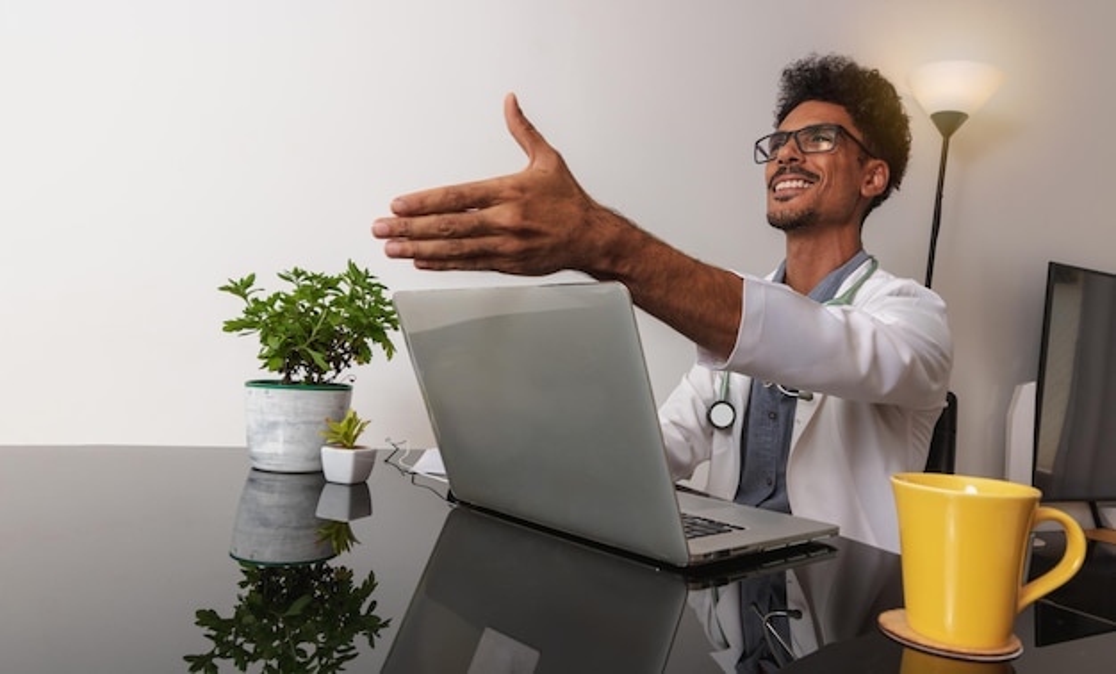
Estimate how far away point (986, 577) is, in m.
0.49
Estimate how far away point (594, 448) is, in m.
0.72
